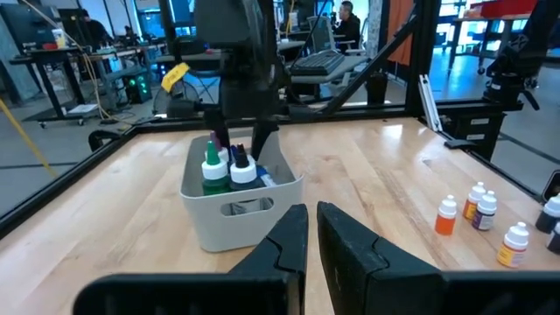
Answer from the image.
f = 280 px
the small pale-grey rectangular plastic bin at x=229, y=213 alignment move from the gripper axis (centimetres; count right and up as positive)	(-6.7, -10.2)
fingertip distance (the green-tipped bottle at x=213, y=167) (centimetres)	20.8
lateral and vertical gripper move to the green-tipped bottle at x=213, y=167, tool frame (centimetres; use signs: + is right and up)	(-8.4, -5.4)
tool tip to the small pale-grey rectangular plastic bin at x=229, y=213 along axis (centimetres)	17.1
